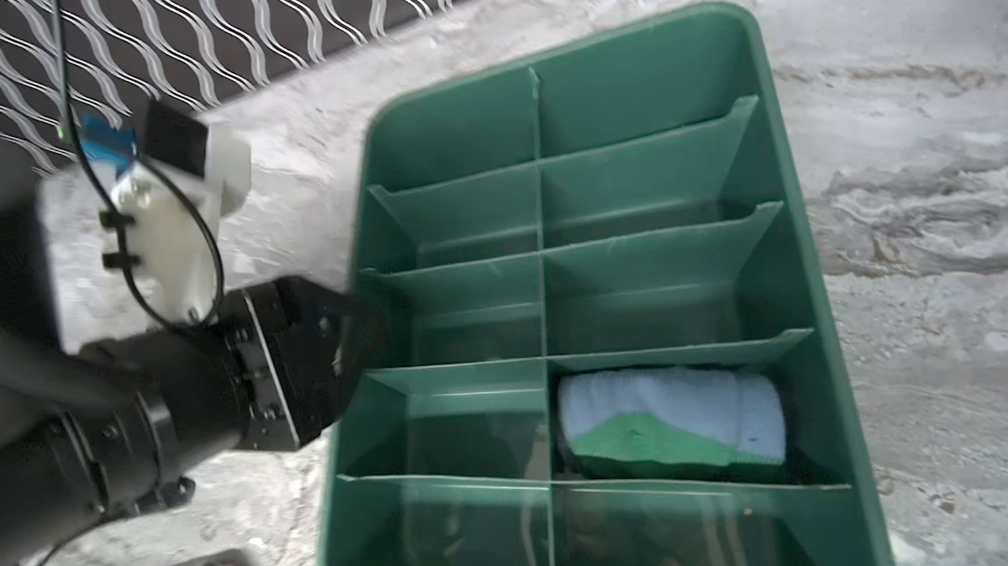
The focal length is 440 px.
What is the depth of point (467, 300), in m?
0.307
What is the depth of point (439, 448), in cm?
30.3
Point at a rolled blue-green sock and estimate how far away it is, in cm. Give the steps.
Pixel: (673, 422)
Opposite edges: (672, 465), (673, 367)
Span in pixels = √((673 - 672)² + (465 - 367)²) = 98 px
Real span ≈ 4.4 cm
Distance = focal length × real span / span in pixels = 440 × 4.4 / 98 = 19.8 cm
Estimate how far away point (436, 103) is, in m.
0.289
